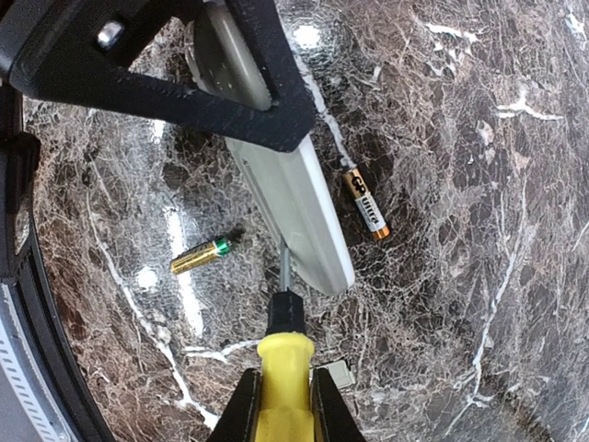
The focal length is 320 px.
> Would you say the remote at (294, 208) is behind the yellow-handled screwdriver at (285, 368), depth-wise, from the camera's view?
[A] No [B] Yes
[B]
